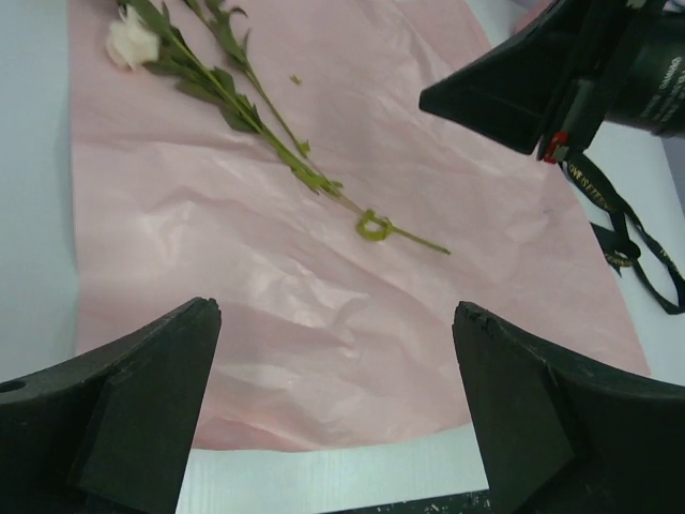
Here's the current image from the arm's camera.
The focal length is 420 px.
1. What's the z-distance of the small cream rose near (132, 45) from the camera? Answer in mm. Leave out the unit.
338
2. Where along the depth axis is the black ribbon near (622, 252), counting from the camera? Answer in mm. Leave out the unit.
595
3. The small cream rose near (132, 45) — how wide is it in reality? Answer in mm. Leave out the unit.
38
